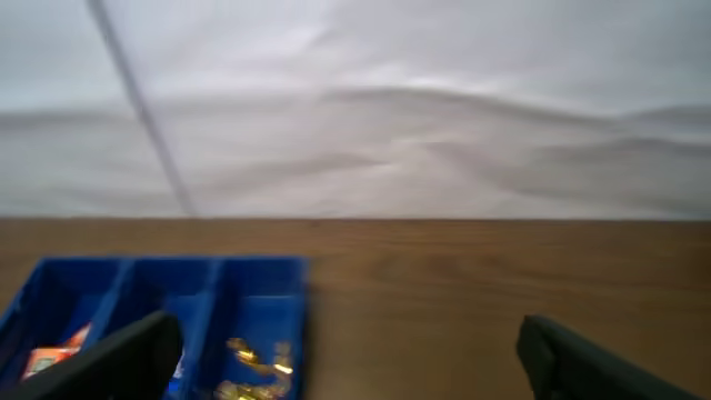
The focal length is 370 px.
the blue tray @ (x=233, y=296) distance along gripper axis: 26 cm
the blue tray @ (x=233, y=296) lateral side: left
